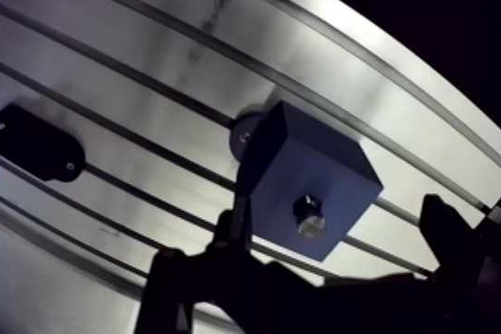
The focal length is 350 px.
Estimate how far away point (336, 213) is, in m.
0.232
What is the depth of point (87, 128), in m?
0.270
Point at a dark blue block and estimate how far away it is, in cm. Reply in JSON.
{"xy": [302, 161], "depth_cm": 21.2}
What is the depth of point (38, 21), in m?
0.222
